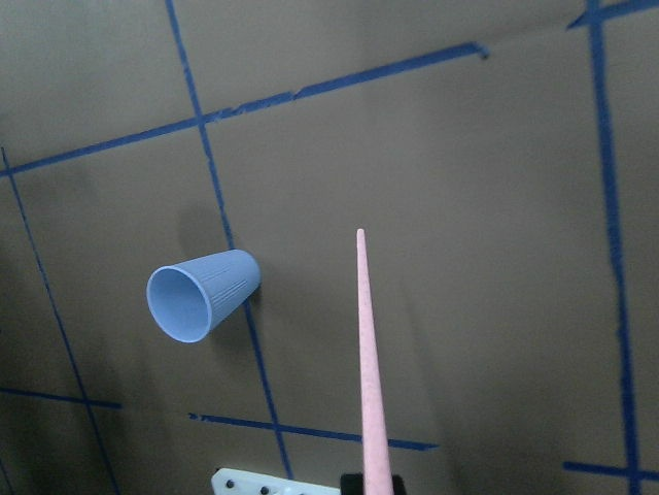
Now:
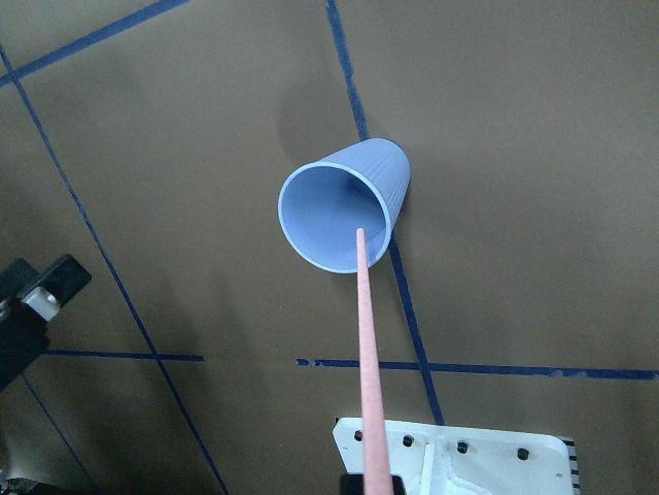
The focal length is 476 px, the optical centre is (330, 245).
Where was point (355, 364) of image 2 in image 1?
[230, 421]
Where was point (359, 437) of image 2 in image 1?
[230, 485]
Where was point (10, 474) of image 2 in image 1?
out of view
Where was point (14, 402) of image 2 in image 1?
out of view
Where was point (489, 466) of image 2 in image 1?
out of view
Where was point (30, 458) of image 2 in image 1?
out of view
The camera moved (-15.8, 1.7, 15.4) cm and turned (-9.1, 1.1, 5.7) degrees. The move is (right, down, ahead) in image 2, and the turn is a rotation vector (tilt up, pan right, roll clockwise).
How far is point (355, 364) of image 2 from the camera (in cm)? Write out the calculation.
Match in image 1: (230, 421)
Lens distortion: small
With the camera's turn undone = (230, 421) rotated by (9.1, -1.1, -5.7) degrees = (239, 349)
Disparity in x = 239 − 355 = -116 px
Pixels from centre = 239 − 330 = -91 px
Depth = (focal length × move right − pixels from centre × move ahead) / disparity = (476 × (-15.8) − (-91) × 15.4) / (-116) = (-7520.8 − (-1401.4)) / (-116) = -6119.4 / (-116) = 52.8 cm
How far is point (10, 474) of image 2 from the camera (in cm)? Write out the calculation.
Match in image 1: out of view, so can't triangulate
Depth ≈ 117.7 cm
